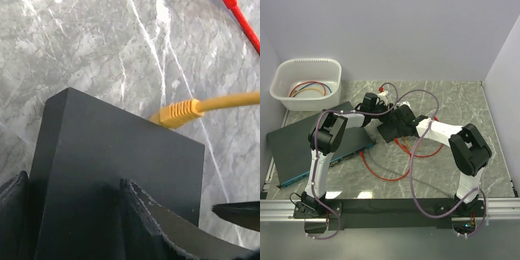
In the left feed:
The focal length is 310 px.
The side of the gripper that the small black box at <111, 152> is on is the right.
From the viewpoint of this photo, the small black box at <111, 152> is 6 in away.
